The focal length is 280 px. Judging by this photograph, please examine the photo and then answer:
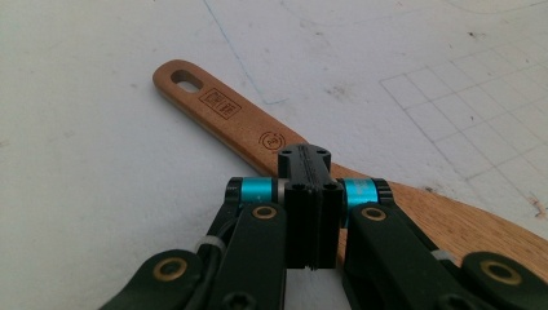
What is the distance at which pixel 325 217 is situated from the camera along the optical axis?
75mm

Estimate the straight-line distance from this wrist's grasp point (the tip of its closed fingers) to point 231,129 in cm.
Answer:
3.9

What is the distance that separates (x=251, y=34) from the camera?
0.603ft

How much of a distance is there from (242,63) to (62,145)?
10.1 cm

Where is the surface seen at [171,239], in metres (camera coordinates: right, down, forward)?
(-0.039, 0.033, 0.107)

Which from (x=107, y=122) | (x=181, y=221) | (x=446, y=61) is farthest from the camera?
(x=446, y=61)

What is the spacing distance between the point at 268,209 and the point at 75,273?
7.9 cm

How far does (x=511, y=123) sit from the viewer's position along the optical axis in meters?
0.16

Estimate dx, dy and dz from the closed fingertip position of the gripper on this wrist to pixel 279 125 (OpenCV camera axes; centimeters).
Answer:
(-0.8, -1.9, 1.6)

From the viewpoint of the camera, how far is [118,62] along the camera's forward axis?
0.16 metres

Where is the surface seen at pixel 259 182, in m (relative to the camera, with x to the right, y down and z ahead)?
(-0.004, 0.009, 0.085)

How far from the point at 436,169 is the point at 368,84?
0.202 ft

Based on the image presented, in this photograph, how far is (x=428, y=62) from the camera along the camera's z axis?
0.594 feet

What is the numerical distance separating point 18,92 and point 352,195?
0.17 m

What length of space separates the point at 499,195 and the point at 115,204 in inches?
6.69

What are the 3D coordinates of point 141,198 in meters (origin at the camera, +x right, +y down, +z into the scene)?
(-0.054, 0.018, 0.116)

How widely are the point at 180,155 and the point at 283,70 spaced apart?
3.13 inches

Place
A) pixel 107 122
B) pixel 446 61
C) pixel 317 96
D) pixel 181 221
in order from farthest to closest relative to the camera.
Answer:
pixel 446 61 > pixel 317 96 > pixel 107 122 > pixel 181 221

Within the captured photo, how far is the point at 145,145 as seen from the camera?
130 millimetres

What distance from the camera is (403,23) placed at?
0.20m

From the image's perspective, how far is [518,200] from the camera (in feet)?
0.42

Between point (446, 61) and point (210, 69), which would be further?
point (446, 61)

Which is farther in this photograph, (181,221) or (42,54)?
(42,54)

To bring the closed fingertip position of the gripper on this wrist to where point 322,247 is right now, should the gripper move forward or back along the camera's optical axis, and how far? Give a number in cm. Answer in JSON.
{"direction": "back", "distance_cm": 3.5}

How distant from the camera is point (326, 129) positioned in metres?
0.14

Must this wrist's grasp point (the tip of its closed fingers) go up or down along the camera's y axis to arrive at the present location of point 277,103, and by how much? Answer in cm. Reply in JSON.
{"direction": "up", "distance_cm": 3.3}
